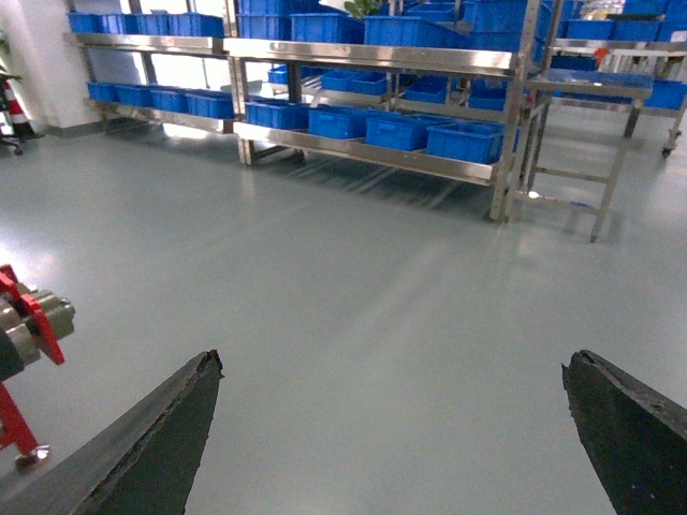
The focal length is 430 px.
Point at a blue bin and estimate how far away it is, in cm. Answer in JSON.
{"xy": [473, 142], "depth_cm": 228.5}
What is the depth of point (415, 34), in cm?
223.8
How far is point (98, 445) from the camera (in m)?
0.07
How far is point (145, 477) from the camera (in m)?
0.07
